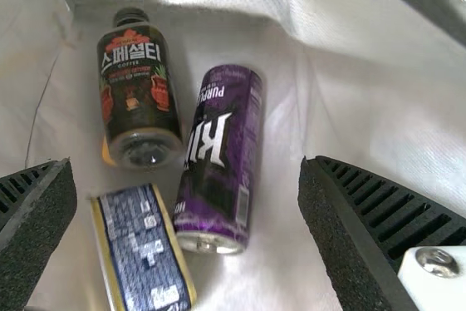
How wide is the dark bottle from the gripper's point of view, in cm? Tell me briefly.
Best guess: 5.9 cm.
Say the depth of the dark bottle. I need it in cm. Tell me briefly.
Looks like 26.3 cm.
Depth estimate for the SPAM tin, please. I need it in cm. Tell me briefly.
That's 20.9 cm.
